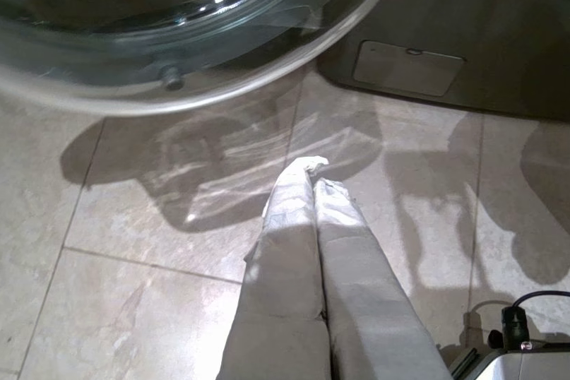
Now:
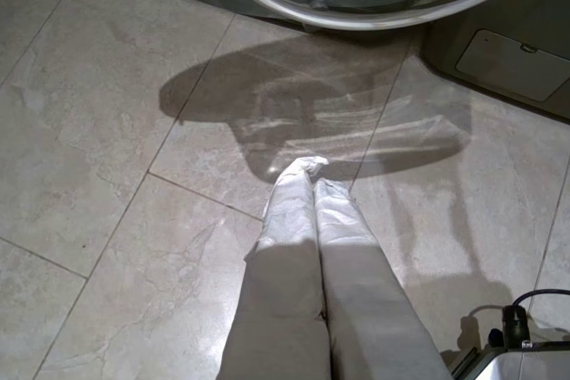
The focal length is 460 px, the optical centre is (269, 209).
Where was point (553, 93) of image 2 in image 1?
[449, 87]
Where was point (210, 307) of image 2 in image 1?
[152, 375]
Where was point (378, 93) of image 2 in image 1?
[283, 117]
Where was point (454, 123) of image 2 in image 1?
[364, 132]
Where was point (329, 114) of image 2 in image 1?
[238, 149]
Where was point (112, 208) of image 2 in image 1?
[32, 293]
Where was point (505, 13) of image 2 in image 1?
[382, 23]
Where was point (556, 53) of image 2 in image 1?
[440, 52]
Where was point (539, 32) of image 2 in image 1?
[419, 36]
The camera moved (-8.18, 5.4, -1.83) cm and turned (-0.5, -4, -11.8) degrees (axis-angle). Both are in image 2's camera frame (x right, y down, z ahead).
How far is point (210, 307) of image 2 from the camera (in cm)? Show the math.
Match in image 1: (152, 375)
Lens distortion: small
With the camera's turn undone = (152, 375) rotated by (0.5, 4, 11.8) degrees = (156, 344)
Disparity in x = 156 − 210 = -54 px
Pixels from centre = 156 − 269 = -113 px
Depth = (focal length × move right − pixels from centre × move ahead) ÷ disparity = (460 × (-8.18) − (-113) × (-1.83)) ÷ (-54) = (-3762.8 − 206.79) ÷ (-54) = -3969.59 ÷ (-54) = 73.5 cm
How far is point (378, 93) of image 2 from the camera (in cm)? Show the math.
Match in image 1: (283, 117)
Lens distortion: small
With the camera's turn undone = (283, 117) rotated by (0.5, 4, 11.8) degrees = (334, 120)
Disparity in x = 334 − 378 = -44 px
Pixels from centre = 334 − 269 = 65 px
Depth = (focal length × move right − pixels from centre × move ahead) ÷ disparity = (460 × (-8.18) − 65 × (-1.83)) ÷ (-44) = (-3762.8 − (-118.95)) ÷ (-44) = -3643.85 ÷ (-44) = 82.8 cm
